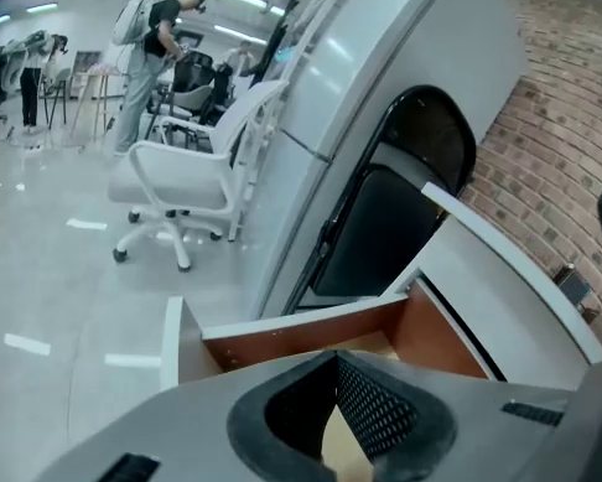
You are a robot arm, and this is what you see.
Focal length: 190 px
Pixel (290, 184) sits 0.489 m from the camera.
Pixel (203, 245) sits 1.036 m from the camera.
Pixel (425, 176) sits 0.471 m from the camera.
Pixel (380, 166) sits 0.417 m from the camera.
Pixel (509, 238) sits 0.405 m from the camera.
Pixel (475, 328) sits 0.136 m from the camera.
